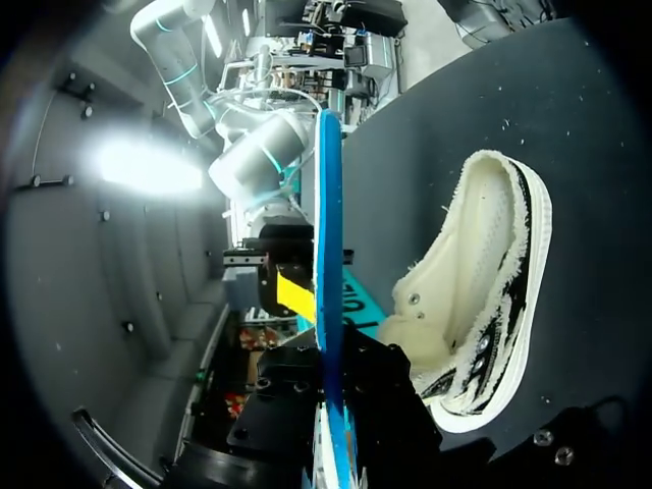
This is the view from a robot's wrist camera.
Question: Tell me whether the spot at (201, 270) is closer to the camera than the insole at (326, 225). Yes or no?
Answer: no

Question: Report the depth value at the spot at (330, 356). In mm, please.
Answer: around 83 millimetres

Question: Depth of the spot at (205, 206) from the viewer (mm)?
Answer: around 4403 millimetres

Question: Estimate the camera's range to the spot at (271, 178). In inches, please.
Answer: around 13.0 inches

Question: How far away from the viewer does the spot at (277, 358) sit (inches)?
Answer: around 3.1 inches

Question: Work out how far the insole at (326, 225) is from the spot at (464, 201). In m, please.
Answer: around 0.129 metres

